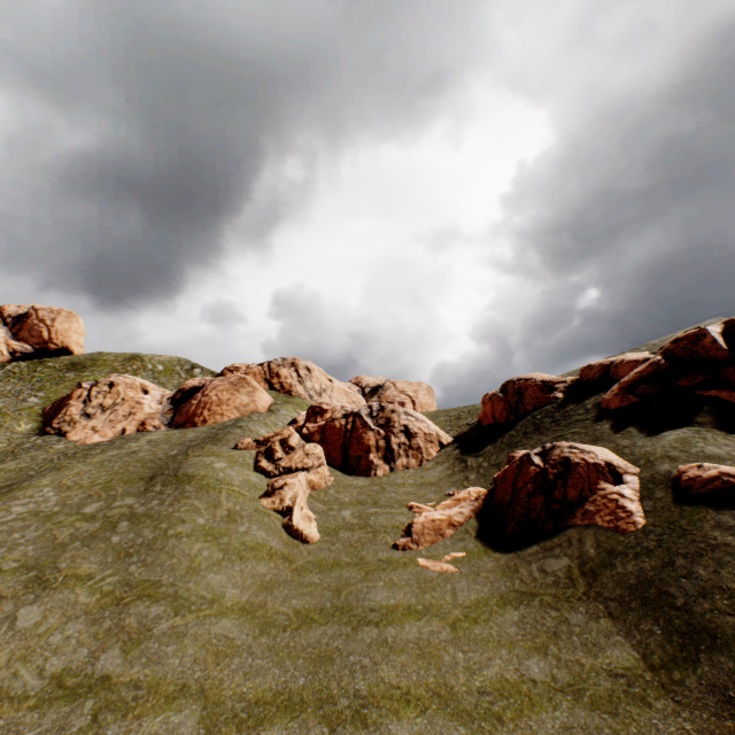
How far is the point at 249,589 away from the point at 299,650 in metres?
3.72

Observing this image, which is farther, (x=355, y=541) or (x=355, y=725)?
(x=355, y=541)

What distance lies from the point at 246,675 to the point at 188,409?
28281 millimetres

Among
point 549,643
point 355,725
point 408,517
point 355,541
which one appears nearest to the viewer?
point 355,725

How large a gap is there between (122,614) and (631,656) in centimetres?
1500

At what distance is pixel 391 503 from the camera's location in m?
21.3

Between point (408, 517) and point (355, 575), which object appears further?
point (408, 517)

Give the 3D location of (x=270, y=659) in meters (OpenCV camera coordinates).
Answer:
(-2.80, 8.44, 10.61)

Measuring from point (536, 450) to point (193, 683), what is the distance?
1554 centimetres

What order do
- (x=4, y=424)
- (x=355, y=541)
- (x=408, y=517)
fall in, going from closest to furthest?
(x=355, y=541), (x=408, y=517), (x=4, y=424)

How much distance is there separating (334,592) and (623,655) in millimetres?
8793

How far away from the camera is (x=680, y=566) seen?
1005 centimetres

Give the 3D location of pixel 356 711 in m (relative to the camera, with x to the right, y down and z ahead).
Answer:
(-0.26, 8.09, 8.64)

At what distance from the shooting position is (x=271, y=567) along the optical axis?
15117 mm

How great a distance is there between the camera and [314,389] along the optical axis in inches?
2363

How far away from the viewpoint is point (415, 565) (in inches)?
577

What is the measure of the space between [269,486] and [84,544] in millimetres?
8282

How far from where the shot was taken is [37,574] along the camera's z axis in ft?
45.5

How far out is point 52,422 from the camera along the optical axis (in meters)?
35.4

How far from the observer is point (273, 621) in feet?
39.9

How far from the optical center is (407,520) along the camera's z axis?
62.0 feet

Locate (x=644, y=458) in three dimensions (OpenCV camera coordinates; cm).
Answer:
(1111, 366, 1473)

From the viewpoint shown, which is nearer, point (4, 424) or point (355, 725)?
point (355, 725)
